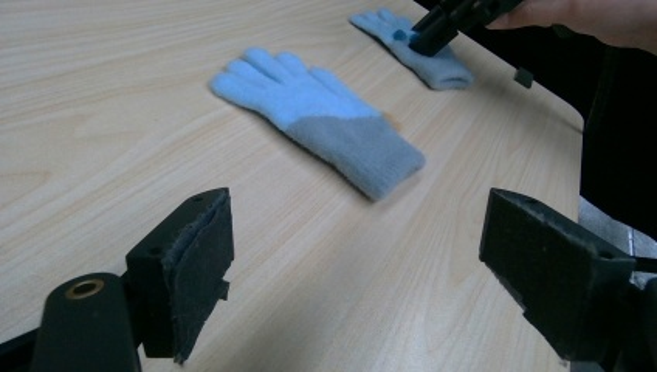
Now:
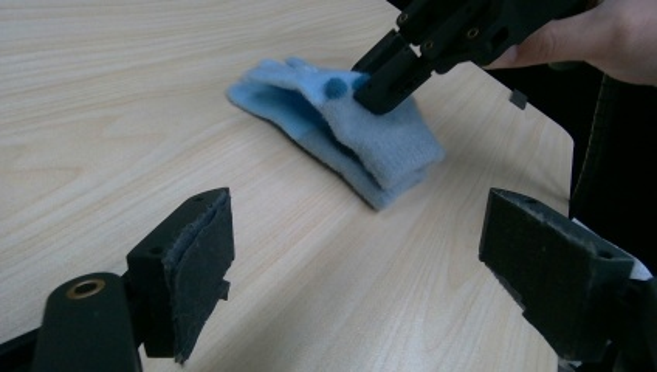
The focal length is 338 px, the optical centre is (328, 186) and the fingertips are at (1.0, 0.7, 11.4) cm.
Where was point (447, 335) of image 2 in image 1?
[450, 334]
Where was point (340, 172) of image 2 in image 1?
[332, 163]
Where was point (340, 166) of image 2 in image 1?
[332, 157]
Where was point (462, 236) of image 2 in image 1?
[465, 226]
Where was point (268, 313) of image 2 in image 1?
[260, 314]
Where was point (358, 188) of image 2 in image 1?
[352, 179]
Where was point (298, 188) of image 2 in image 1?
[287, 182]
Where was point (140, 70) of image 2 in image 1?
[115, 64]
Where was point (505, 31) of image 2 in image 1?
[497, 2]
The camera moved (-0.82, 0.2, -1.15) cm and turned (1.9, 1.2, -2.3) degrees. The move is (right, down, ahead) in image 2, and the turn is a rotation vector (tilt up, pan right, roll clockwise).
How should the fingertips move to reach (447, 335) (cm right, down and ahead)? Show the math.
Match in image 1: (450, 334)
Lens distortion: small
Corrected for the turn = (450, 334) rotated by (-1.9, -1.2, 2.3) degrees = (438, 351)
Parallax in y = 351 − 335 = 16 px
Pixels from centre = 351 − 186 = 165 px
Depth = (focal length × move down − pixels from centre × move ahead) ÷ parallax = (338 × 0.2 − 165 × (-1.15)) ÷ 16 = (67.6 − (-189.75)) ÷ 16 = 257.35 ÷ 16 = 16.1 cm
Right of the camera = (x − centre x) × depth ÷ focal length = (447 − 328) × 16.1 ÷ 338 = 5.7 cm
Down from the camera = (y − centre y) × depth ÷ focal length = (335 − 186) × 16.1 ÷ 338 = 7.1 cm
From the fingertips = (right, down, depth) − fingertips = (5.7, 7.1, 16.1) − (1.0, 0.7, 11.4) = (4.7, 6.4, 4.7) cm
If I closed now, would that point be between the fingertips? no
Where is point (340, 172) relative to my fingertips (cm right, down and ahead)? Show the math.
Match in image 1: (332, 163)
Lens distortion: small
Corrected for the turn = (332, 163) rotated by (-1.9, -1.2, 2.3) degrees = (326, 174)
Parallax in x = 326 − 340 = -14 px
Pixels from centre = 326 − 328 = -2 px
Depth = (focal length × move right − pixels from centre × move ahead) ÷ parallax = (338 × (-0.82) − (-2) × (-1.15)) ÷ (-14) = (-277.16 − 2.3) ÷ (-14) = -279.46 ÷ (-14) = 20.0 cm
Right of the camera = (x − centre x) × depth ÷ focal length = (340 − 328) × 20.0 ÷ 338 = 0.7 cm
Down from the camera = (y − centre y) × depth ÷ focal length = (172 − 186) × 20.0 ÷ 338 = -0.8 cm
From the fingertips = (right, down, depth) − fingertips = (0.7, -0.8, 20.0) − (1.0, 0.7, 11.4) = (-0.3, -1.5, 8.6) cm
If I closed now, would that point be between the fingertips? no
